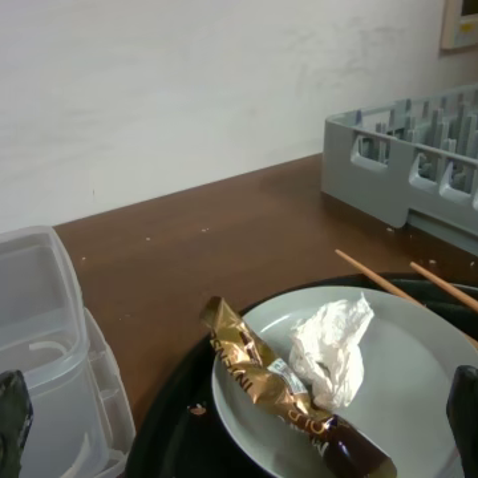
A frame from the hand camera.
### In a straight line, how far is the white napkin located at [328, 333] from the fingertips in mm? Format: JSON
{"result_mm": 215}

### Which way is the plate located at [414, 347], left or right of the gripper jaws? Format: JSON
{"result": "right"}

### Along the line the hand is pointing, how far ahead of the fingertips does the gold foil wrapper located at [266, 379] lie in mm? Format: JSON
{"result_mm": 144}

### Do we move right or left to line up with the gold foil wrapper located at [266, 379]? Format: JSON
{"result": "right"}

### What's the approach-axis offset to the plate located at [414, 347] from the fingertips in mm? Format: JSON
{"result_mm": 195}

